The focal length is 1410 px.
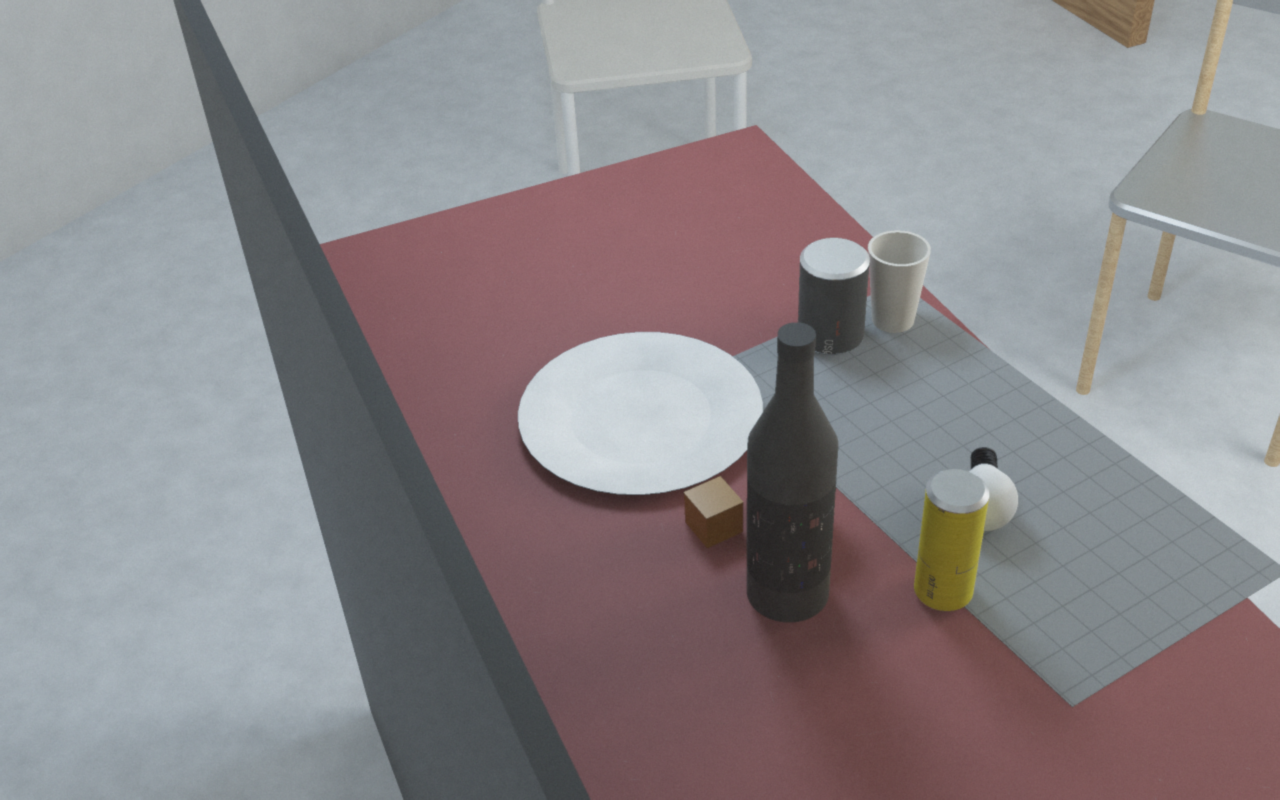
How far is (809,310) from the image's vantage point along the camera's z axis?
5.001 ft

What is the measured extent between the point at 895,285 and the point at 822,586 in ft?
1.35

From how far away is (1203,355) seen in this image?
116.03 inches

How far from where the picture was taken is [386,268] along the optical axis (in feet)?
5.64

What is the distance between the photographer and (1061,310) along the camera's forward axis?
3.08m

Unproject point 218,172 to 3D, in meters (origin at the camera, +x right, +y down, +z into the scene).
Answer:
(-1.099, -0.593, 3.682)

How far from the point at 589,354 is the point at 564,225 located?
0.914 feet

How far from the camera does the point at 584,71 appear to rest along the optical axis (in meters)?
3.04

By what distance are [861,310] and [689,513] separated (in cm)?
33.0

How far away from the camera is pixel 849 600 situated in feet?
4.23

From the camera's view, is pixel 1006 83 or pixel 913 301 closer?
pixel 913 301

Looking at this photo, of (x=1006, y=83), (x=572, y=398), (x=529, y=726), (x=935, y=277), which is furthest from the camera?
(x=1006, y=83)

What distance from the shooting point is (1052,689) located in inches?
47.40

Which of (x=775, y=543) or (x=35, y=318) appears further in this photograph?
(x=35, y=318)

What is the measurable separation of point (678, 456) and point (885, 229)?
204.1cm

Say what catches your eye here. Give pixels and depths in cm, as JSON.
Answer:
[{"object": "can", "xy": [834, 293], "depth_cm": 149.5}, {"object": "cube", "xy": [713, 512], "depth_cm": 132.4}]

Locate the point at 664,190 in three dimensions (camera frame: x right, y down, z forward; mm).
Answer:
(32, -271, 1824)

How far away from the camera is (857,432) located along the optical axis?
1.46 m
